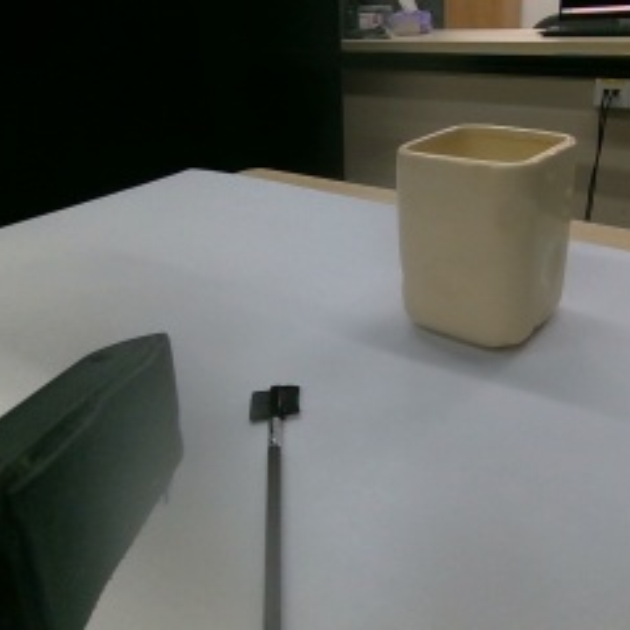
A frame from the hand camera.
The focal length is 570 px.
The cup seen at <484, 237> measures 0.10 metres across.
The estimated length of the cup seen at <484, 237> is 0.14 metres.
Of the cup seen at <484, 237> and the brush seen at <274, 500>, the camera is farther from the cup.
